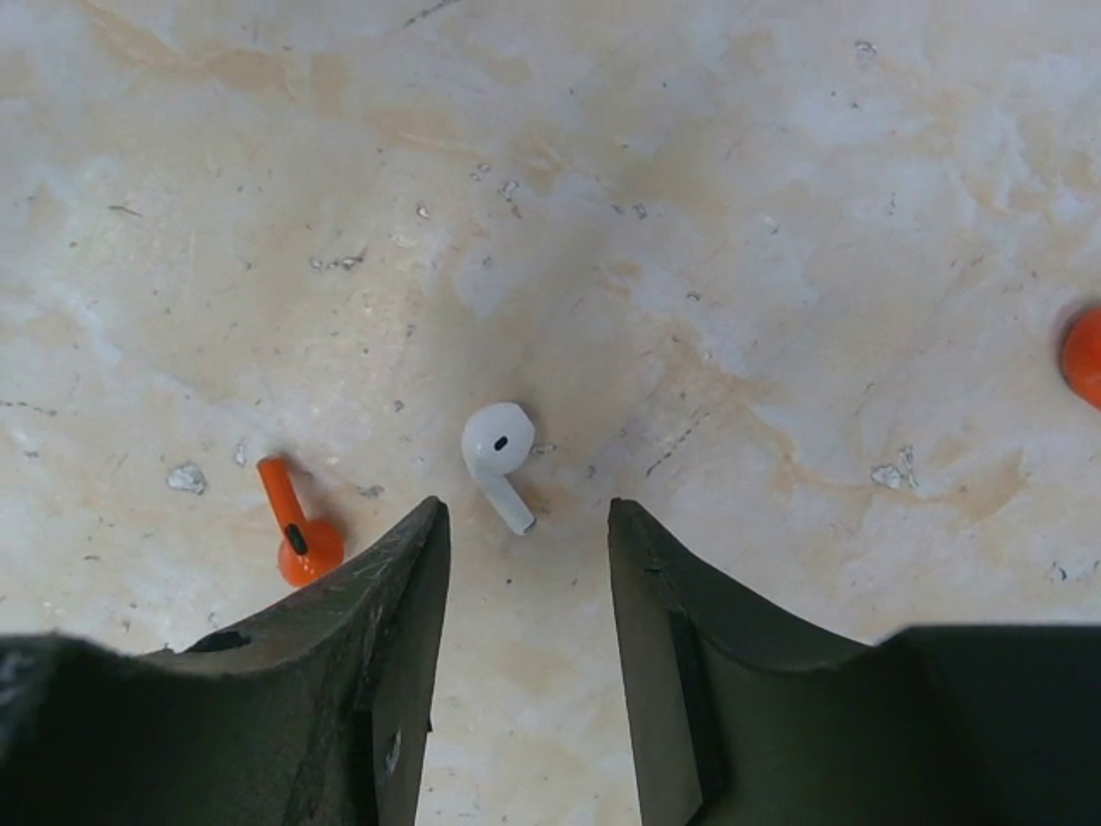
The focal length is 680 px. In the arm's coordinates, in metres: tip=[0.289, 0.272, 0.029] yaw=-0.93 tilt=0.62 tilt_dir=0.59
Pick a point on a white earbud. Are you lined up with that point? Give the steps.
White earbud: at (501, 455)
Spot straight below the gripper: (532, 486)
Error right in the image ~ -0.008 m
Error up in the image ~ 0.008 m
Image right, in the arm's axes = (cos(yaw), sin(yaw)) = (cos(-0.93), sin(-0.93)) = (0.598, -0.802)
Image up, in the arm's axes = (-sin(yaw), cos(yaw)) = (0.802, 0.598)
Move = error right * image right + error up * image up = -0.008 * (0.598, -0.802) + 0.008 * (0.802, 0.598) = (0.002, 0.011) m
New position = tip + move = (0.289, 0.272) + (0.002, 0.011) = (0.291, 0.283) m
Distance to move = sqrt(0.002**2 + 0.011**2) = 0.011 m
Lined up (within 0.02 m)? 0.011 < 0.02, so yes
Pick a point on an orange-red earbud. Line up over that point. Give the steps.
Orange-red earbud: at (295, 536)
Spot straight below the gripper: (532, 486)
Error right in the image ~ -0.054 m
Error up in the image ~ -0.007 m
Image right, in the arm's axes = (cos(yaw), sin(yaw)) = (cos(-0.93), sin(-0.93)) = (0.598, -0.802)
Image up, in the arm's axes = (-sin(yaw), cos(yaw)) = (0.802, 0.598)
Move = error right * image right + error up * image up = -0.054 * (0.598, -0.802) + (-0.007) * (0.802, 0.598) = (-0.038, 0.039) m
New position = tip + move = (0.289, 0.272) + (-0.038, 0.039) = (0.251, 0.311) m
Distance to move = sqrt((-0.038)**2 + 0.039**2) = 0.054 m
Lined up to begin with (within 0.02 m)? 0.054 >= 0.02, so no
